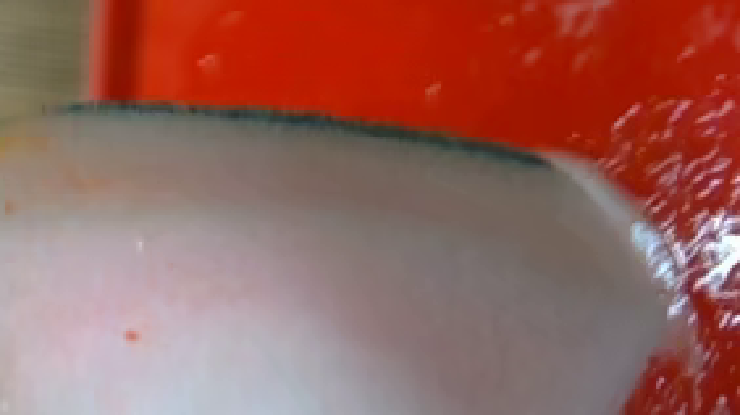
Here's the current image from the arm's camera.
lens-to-point <552, 140> distance: 11.2 inches
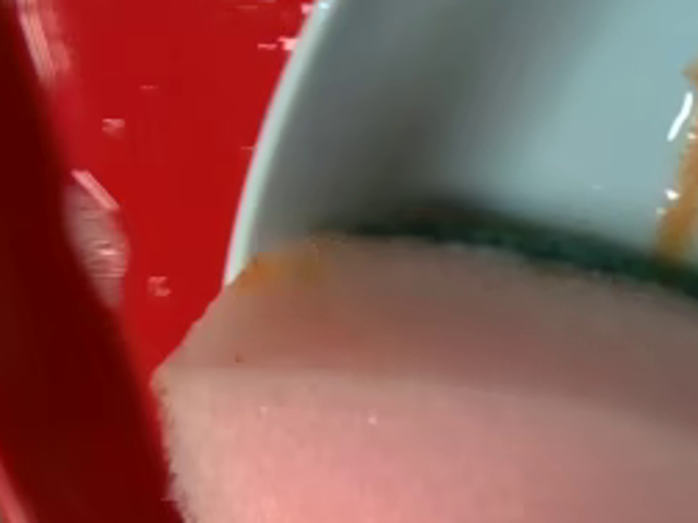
lens-to-point <184, 397> distance: 3.1 inches
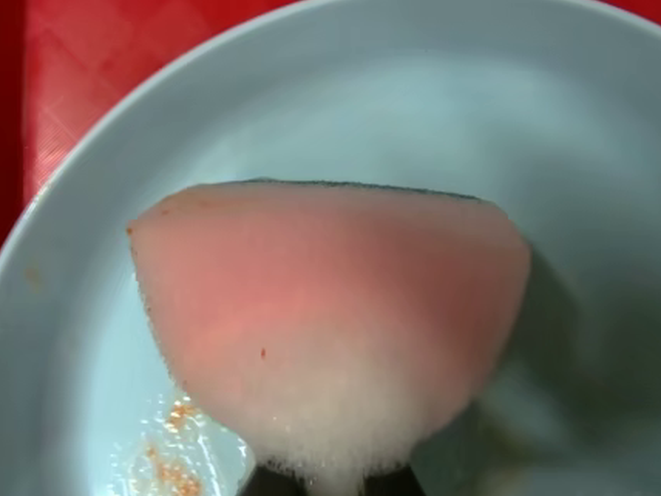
lens-to-point <482, 53> distance: 3.9 inches
